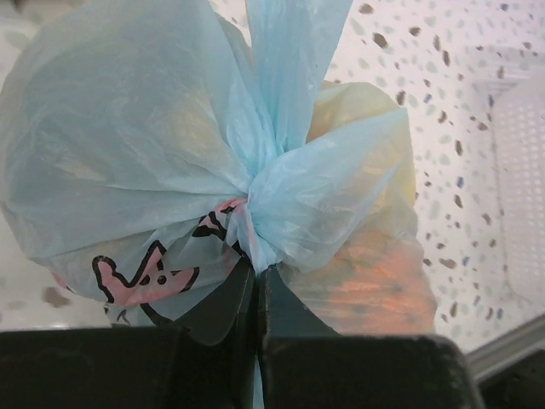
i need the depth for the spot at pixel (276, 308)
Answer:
~0.086 metres.
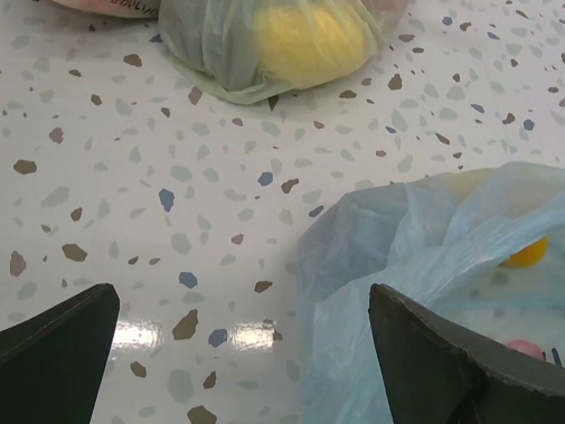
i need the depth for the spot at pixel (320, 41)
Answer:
~0.362 metres.
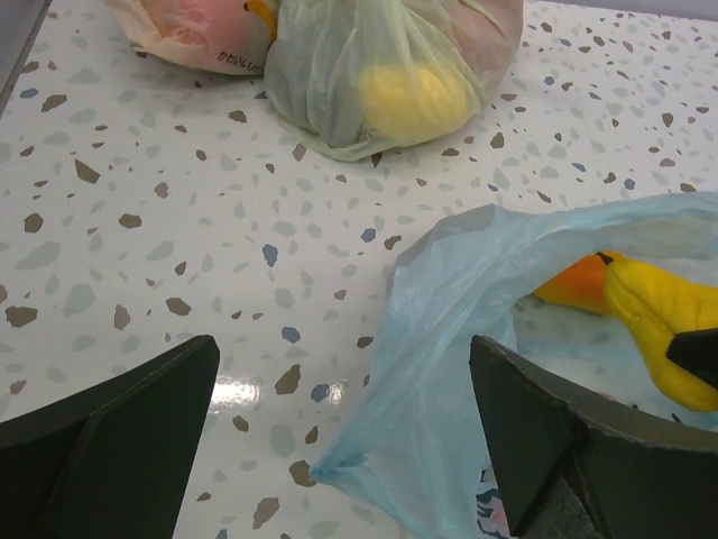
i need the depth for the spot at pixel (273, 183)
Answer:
~0.405 metres.
